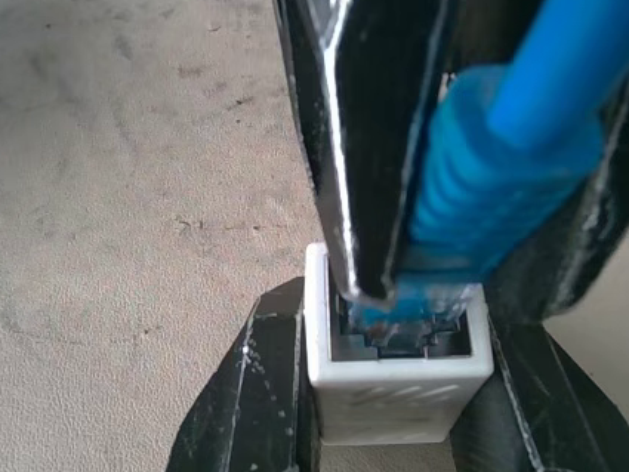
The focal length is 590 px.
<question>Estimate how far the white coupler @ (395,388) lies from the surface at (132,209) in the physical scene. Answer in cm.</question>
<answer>about 7 centimetres</answer>
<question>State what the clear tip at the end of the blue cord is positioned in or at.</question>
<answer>The clear tip is at the opening of the white rectangular socket piece.</answer>
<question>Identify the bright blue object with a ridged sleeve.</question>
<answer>It is a network cable with a blue boot and a clear plastic plug.</answer>
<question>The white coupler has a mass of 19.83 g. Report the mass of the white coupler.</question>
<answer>19.83 g</answer>
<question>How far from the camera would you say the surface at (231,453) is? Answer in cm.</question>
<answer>about 6 centimetres</answer>
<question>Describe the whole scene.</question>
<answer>Black gripper fingers hold a blue network cable at the opening of a white coupler, which sits between two more black jaws. Behind them is a textured, pale beige-grey surface with scattered dark scuffs and marks.</answer>
